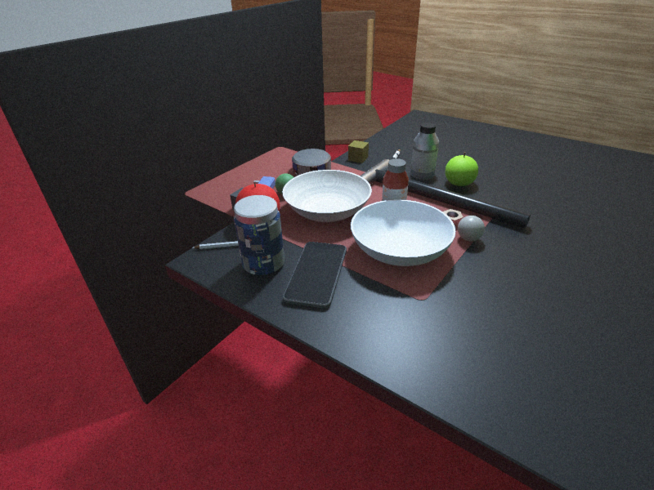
[request] Depth estimate for the bottle near (396, 181), please. Roughly is fine.
[reply] 73 centimetres.
[request] What depth would a depth sensor at the camera report for the jar near (259, 234)? Roughly is fine.
[reply] 60 centimetres.
[request] The point at (600, 271) and the hammer near (452, 198): which of them is farther from the lens?
[reply] The hammer near (452, 198).
[request] Would you say the point at (208, 202) lies more than 100 centimetres from where the camera is? True or false?
[reply] False.
[request] Along the viewing direction, how far away is the point at (274, 444)? Roughly is fine.
[reply] 113 centimetres.
[request] How much is the distance from the bottle near (396, 181) to the cube near (358, 151)? Roughly is fine.
[reply] 25 centimetres.
[request] Between the cube near (358, 151) and the point at (315, 209), which is further from where the shot was taken?
[reply] The cube near (358, 151).
